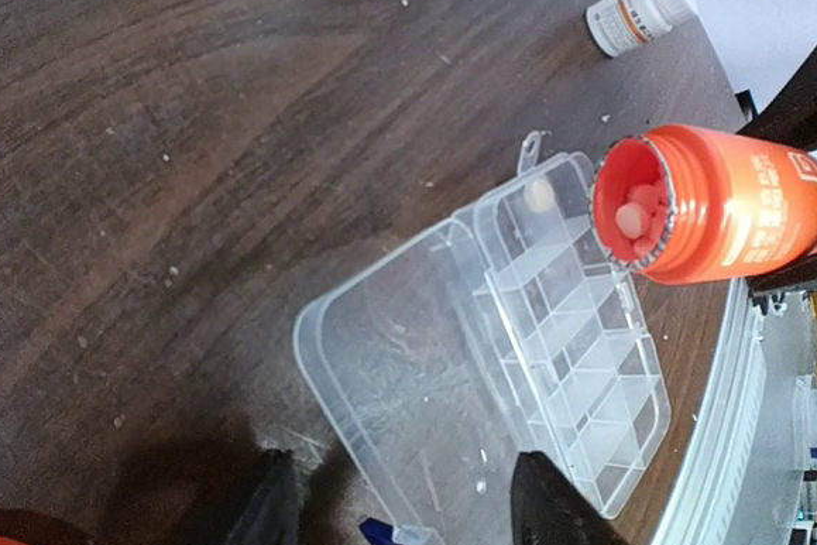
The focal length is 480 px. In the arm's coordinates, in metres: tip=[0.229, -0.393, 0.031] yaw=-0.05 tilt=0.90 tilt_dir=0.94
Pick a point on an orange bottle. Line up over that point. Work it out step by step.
Orange bottle: at (747, 205)
Spot straight below the gripper: (353, 459)
Error right in the picture: about 0.088 m
Error up in the picture: about 0.065 m
Picture right, in the arm's axes = (cos(yaw), sin(yaw)) = (cos(-0.05), sin(-0.05)) = (0.999, -0.050)
Picture up, in the arm's axes = (-sin(yaw), cos(yaw)) = (0.050, 0.999)
Move = error right * picture right + error up * picture up = 0.088 * (0.999, -0.050) + 0.065 * (0.050, 0.999) = (0.091, 0.061) m
New position = tip + move = (0.229, -0.393) + (0.091, 0.061) = (0.320, -0.332) m
Length of the move = sqrt(0.091^2 + 0.061^2) = 0.110 m
Lined up before moving (within 0.02 m)? 0.110 >= 0.02, so no
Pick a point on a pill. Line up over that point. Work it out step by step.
Pill: at (634, 222)
Spot straight below the gripper: (353, 459)
Error right in the picture: about 0.070 m
Error up in the picture: about 0.066 m
Picture right, in the arm's axes = (cos(yaw), sin(yaw)) = (cos(-0.05), sin(-0.05)) = (0.999, -0.050)
Picture up, in the arm's axes = (-sin(yaw), cos(yaw)) = (0.050, 0.999)
Move = error right * picture right + error up * picture up = 0.070 * (0.999, -0.050) + 0.066 * (0.050, 0.999) = (0.073, 0.062) m
New position = tip + move = (0.229, -0.393) + (0.073, 0.062) = (0.302, -0.331) m
Length of the move = sqrt(0.073^2 + 0.062^2) = 0.096 m
Lined up before moving (within 0.02 m)? 0.096 >= 0.02, so no
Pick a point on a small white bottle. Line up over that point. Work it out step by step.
Small white bottle: at (639, 12)
Spot straight below the gripper: (353, 459)
Error right in the picture: about 0.135 m
Error up in the picture: about 0.194 m
Picture right, in the arm's axes = (cos(yaw), sin(yaw)) = (cos(-0.05), sin(-0.05)) = (0.999, -0.050)
Picture up, in the arm's axes = (-sin(yaw), cos(yaw)) = (0.050, 0.999)
Move = error right * picture right + error up * picture up = 0.135 * (0.999, -0.050) + 0.194 * (0.050, 0.999) = (0.145, 0.187) m
New position = tip + move = (0.229, -0.393) + (0.145, 0.187) = (0.374, -0.206) m
Length of the move = sqrt(0.145^2 + 0.187^2) = 0.237 m
Lined up before moving (within 0.02 m)? 0.237 >= 0.02, so no
